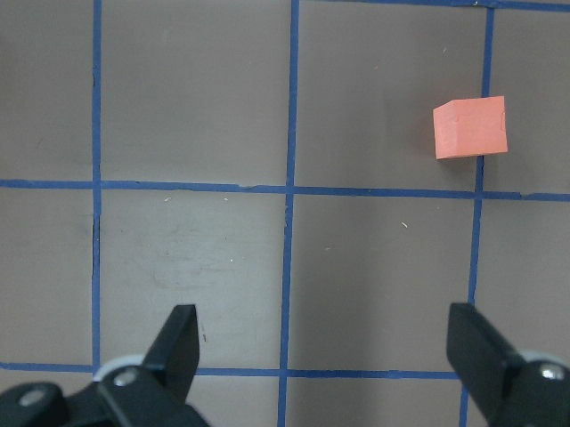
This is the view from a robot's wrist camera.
- Aim at the orange block image vertical direction: up
- distance camera to the orange block: 46 cm
- the orange block L-R distance from jaws: 18 cm to the right
